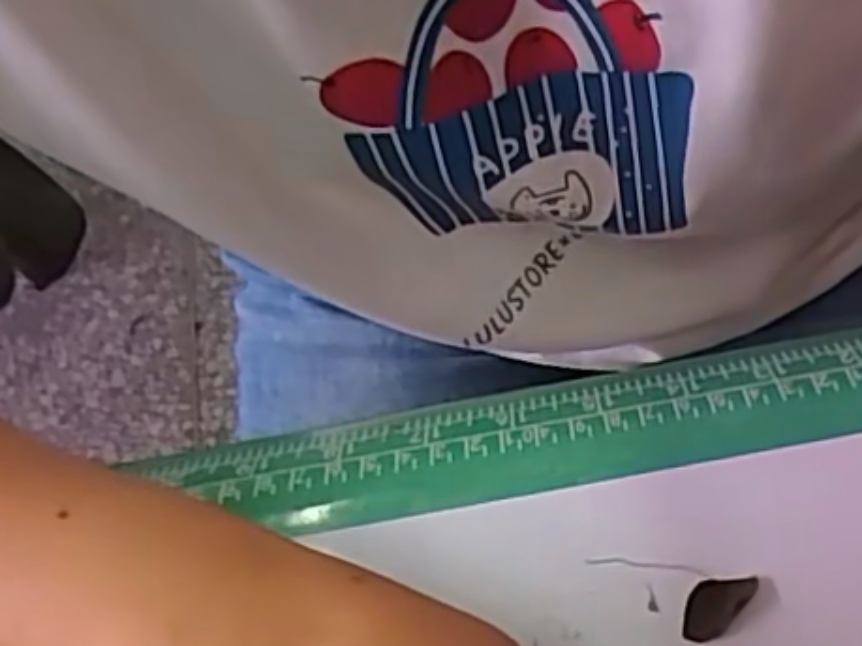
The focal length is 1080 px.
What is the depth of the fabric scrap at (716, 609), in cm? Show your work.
Opposite edges: (749, 576), (696, 642)
True size ≈ 2.1 cm
Apparent size = √((749 - 696)² + (642 - 576)²) = 85 px
Distance from the camera = focal length · true size / apparent size = 1080 · 2.1 / 85 = 26.7 cm
